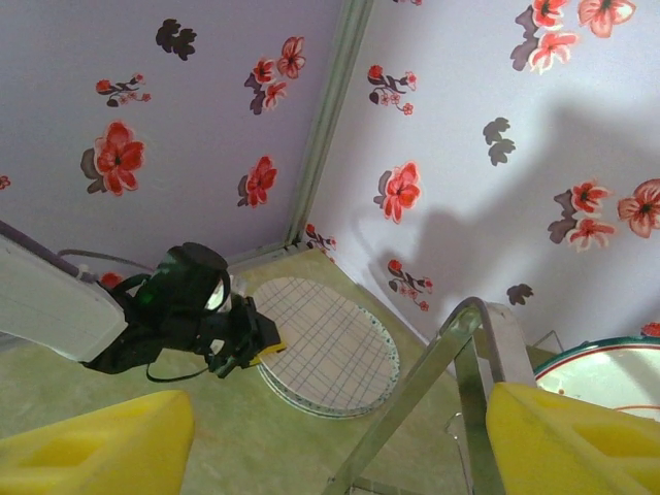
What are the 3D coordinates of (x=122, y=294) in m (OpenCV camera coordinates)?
(-0.221, 0.048, 0.419)

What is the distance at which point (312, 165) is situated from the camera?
32.92 inches

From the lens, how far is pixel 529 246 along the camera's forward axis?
1.924 ft

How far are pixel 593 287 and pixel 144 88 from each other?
671 mm

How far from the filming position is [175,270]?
42.3 cm

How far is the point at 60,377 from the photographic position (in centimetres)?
54.2

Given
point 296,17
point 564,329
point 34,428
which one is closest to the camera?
point 34,428

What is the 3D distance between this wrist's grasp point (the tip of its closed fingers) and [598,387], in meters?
0.226

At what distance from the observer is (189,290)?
434mm

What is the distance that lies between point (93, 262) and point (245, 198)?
292mm

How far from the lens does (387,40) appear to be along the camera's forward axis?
668 millimetres

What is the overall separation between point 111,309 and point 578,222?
560 millimetres

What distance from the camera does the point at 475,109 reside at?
0.594m

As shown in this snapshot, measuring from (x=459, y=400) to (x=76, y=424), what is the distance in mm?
717

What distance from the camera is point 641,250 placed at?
1.605 ft

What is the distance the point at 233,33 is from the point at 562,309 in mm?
624

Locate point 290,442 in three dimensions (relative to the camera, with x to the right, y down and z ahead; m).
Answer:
(-0.060, 0.273, 0.561)

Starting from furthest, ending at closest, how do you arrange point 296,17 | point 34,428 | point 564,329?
point 296,17 → point 564,329 → point 34,428

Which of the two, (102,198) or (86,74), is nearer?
(86,74)

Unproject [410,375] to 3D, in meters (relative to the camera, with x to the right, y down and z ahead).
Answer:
(0.065, 0.106, 0.333)

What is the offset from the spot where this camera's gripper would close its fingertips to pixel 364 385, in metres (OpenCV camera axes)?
(0.050, 0.186, 0.558)

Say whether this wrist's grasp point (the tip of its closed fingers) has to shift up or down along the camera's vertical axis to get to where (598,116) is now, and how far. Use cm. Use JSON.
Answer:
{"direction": "up", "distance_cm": 19.9}

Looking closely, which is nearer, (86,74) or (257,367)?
(86,74)

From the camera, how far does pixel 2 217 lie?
532 millimetres

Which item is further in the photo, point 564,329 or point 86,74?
point 564,329

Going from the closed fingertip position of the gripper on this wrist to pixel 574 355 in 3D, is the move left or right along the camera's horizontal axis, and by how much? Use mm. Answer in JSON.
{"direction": "right", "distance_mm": 155}

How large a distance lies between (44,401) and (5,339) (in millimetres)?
124
